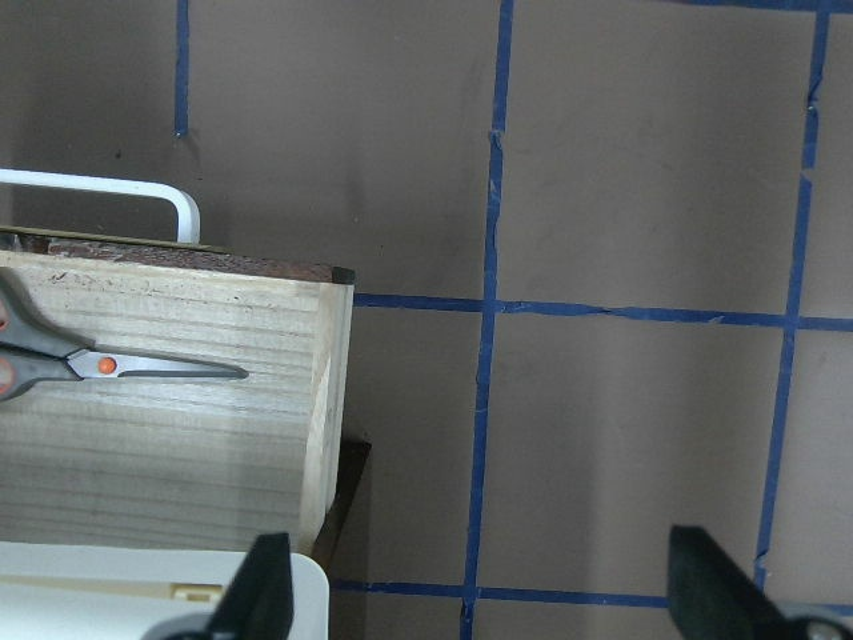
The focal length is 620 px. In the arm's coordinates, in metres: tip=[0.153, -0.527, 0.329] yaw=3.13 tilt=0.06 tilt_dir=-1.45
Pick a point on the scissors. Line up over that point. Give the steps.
Scissors: at (36, 352)
Spot straight below the gripper: (449, 371)
Error right in the image: about -0.248 m
Error up in the image: about 0.034 m
Image right, in the arm's axes = (cos(yaw), sin(yaw)) = (cos(3.13), sin(3.13)) = (-1.000, 0.012)
Image up, in the arm's axes = (-sin(yaw), cos(yaw)) = (-0.012, -1.000)
Move = error right * image right + error up * image up = -0.248 * (-1.000, 0.012) + 0.034 * (-0.012, -1.000) = (0.248, -0.037) m
New position = tip + move = (0.153, -0.527) + (0.248, -0.037) = (0.401, -0.564) m
Distance to move = sqrt(0.248^2 + (-0.037)^2) = 0.251 m
Lined up to begin with (within 0.02 m)? 0.251 >= 0.02, so no
